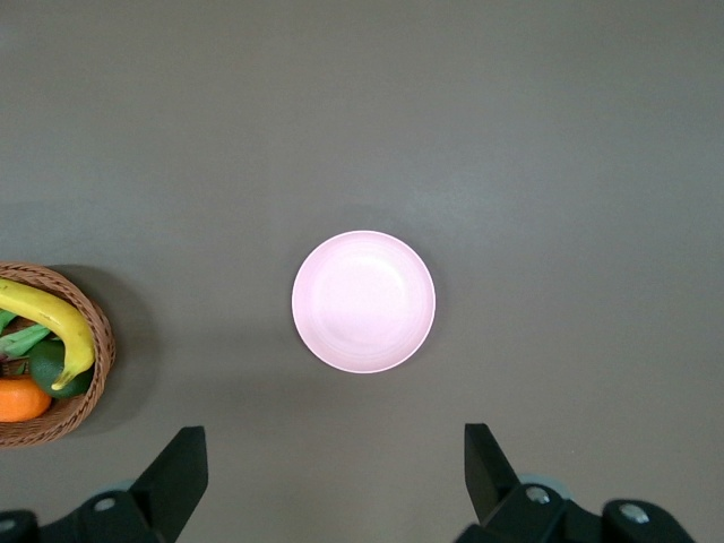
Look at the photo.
Question: What is the Euclidean distance between the spot at pixel [310, 103] and the pink plate at pixel [364, 301]? [cm] No need to be exact.
Answer: about 29 centimetres

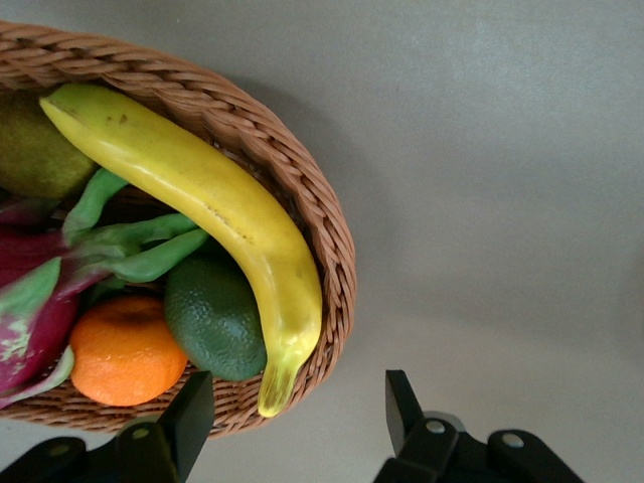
Question: What is the Euclidean distance between the spot at pixel [32, 184] and the banana at pixel [207, 207]? [cm] No need to be exact.
Answer: about 9 centimetres

